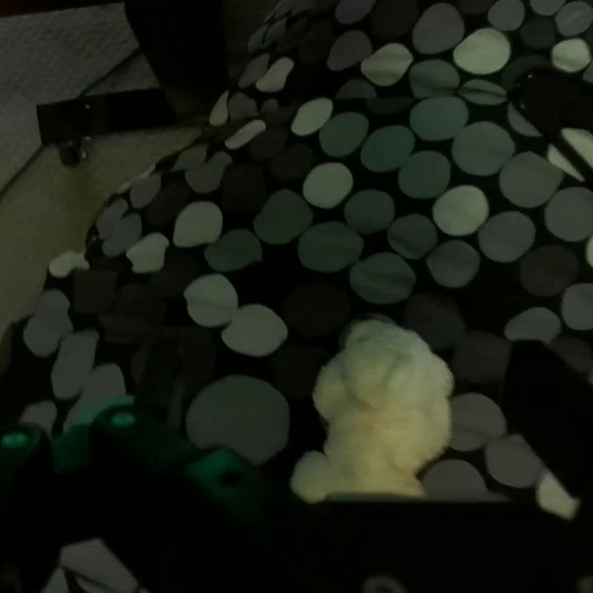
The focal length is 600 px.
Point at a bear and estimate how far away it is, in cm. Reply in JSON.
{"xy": [385, 412], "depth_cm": 44.8}
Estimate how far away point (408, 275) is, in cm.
49.5
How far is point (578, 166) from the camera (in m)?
0.486
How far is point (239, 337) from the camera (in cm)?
53.2
